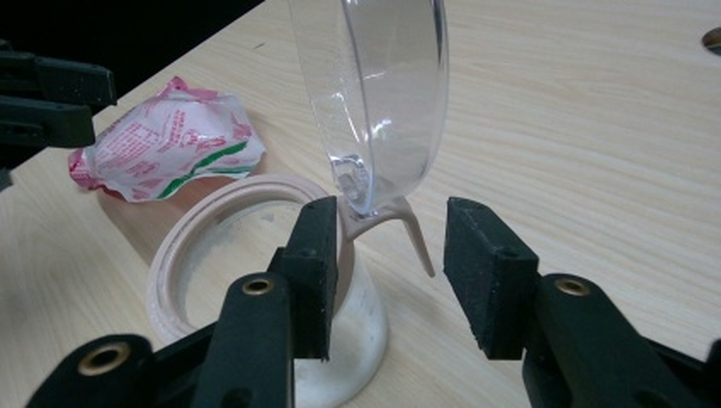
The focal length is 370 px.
The distance from the camera to the jar seen at <349, 339> is 7.9 inches.
The vector from the jar seen at <349, 339> to pixel <599, 67> has a length of 10.9 inches.
Looking through the camera, pixel <128, 123> is about 12.7 inches away.
The depth of pixel <599, 67> is 11.3 inches.
The estimated depth of pixel <339, 107> from the camera is 5.3 inches.
Of pixel <380, 55> and pixel <223, 155>, the shallower in depth is pixel <380, 55>.
The camera sees pixel <504, 116> at a depth of 10.9 inches.
In this image, the depth of pixel <614, 184> is roughly 8.7 inches.
